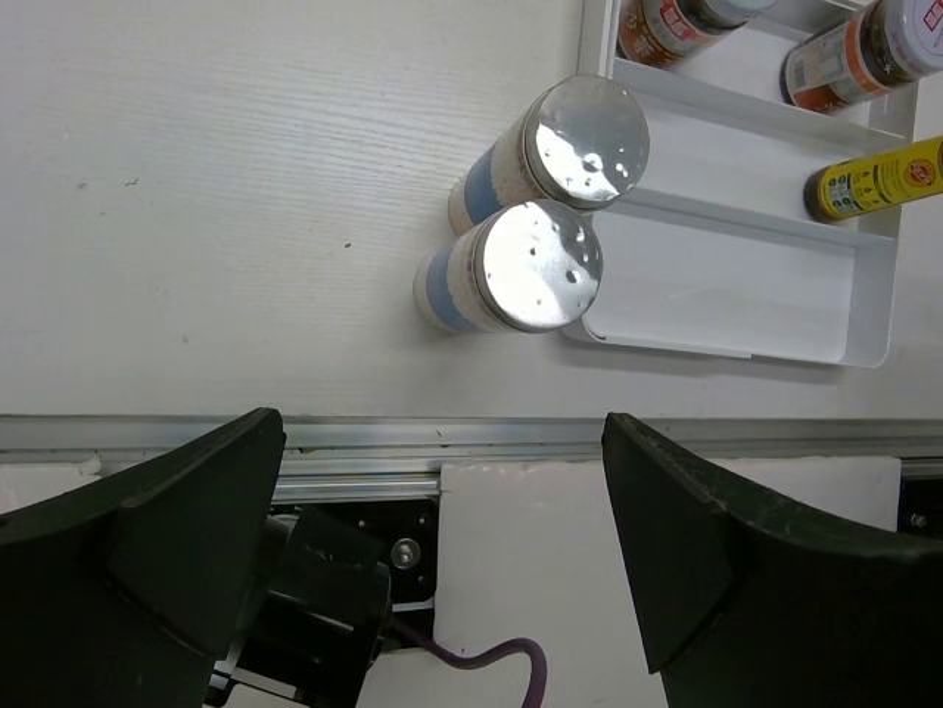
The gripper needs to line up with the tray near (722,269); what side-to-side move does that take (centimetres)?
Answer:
right 20.5
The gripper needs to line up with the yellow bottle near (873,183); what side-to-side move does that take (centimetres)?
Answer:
right 29.7
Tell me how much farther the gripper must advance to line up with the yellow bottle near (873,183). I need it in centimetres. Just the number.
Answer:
27.6
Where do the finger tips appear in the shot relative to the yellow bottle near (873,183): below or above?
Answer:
below
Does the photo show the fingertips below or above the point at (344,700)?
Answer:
above
